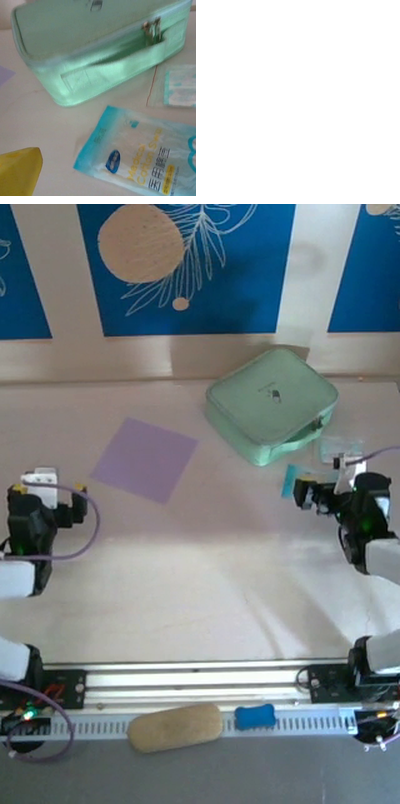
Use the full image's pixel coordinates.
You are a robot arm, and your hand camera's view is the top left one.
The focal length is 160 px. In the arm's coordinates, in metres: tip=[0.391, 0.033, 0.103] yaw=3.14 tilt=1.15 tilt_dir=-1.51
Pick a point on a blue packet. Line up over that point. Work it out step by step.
Blue packet: at (152, 157)
Where the gripper would land: (133, 184)
Error right in the image ~ 0.021 m
Error up in the image ~ 0.024 m
Image right, in the arm's axes = (cos(yaw), sin(yaw)) = (cos(3.14), sin(3.14)) = (-1.000, 0.002)
Image up, in the arm's axes = (-sin(yaw), cos(yaw)) = (-0.002, -1.000)
Move = error right * image right + error up * image up = 0.021 * (-1.000, 0.002) + 0.024 * (-0.002, -1.000) = (-0.021, -0.024) m
Target = tip + move = (0.391, 0.033) + (-0.021, -0.024) = (0.370, 0.009) m
Length of the move = sqrt((-0.021)**2 + (-0.024)**2) = 0.032 m
Lined up before the move (within 0.02 m)? 0.032 >= 0.02, so no
